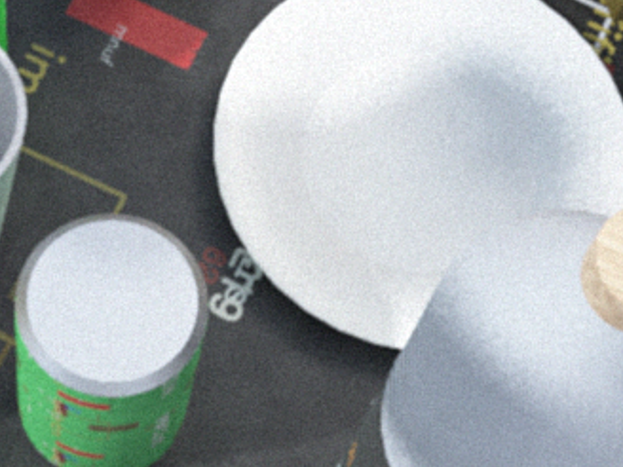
(1) Please report the distance between the lens and point (327,10).
Solution: 861 millimeters
(2) i need the depth for the plate near (409,135)
Solution: 855 millimeters
(3) Is point (200,37) less than 500 millimeters from the camera?
Solution: no
(4) Would you say point (386,316) lies more than 390 millimeters from where the camera is?
Solution: yes
(5) What's the distance between the plate near (409,135) and point (320,268)?
Solution: 75 millimeters
(6) Where along the depth axis is point (320,268), counting from the camera?
Solution: 821 millimeters
